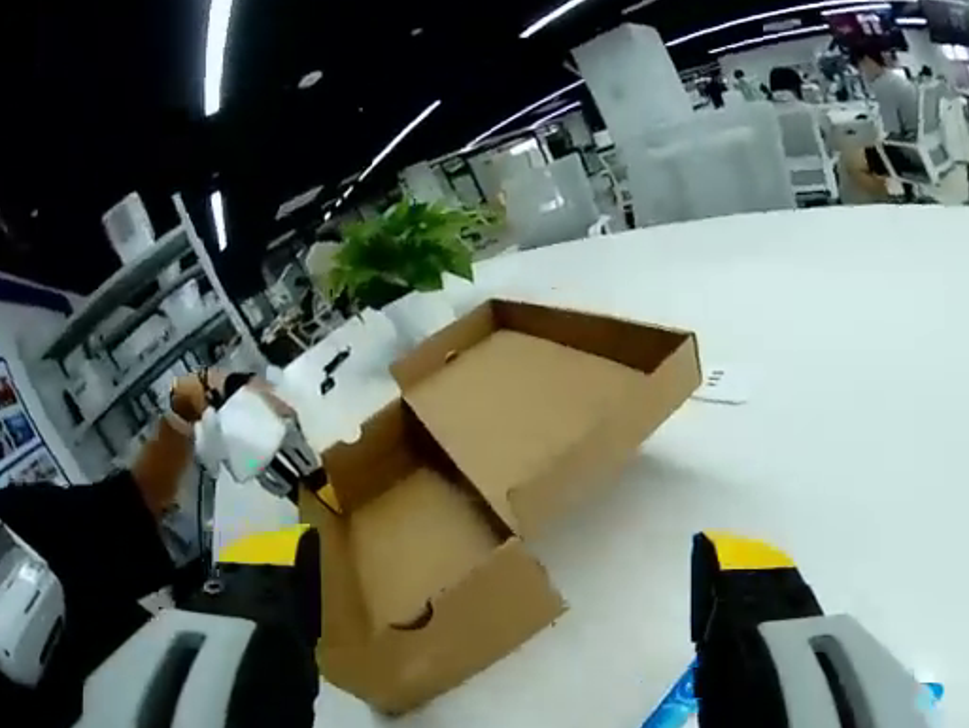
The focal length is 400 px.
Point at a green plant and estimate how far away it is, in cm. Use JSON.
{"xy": [395, 254], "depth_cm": 78.2}
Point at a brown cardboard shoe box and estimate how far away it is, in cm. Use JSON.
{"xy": [529, 401], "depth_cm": 31.9}
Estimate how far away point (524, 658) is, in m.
0.209
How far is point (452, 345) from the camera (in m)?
0.472
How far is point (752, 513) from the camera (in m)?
0.219
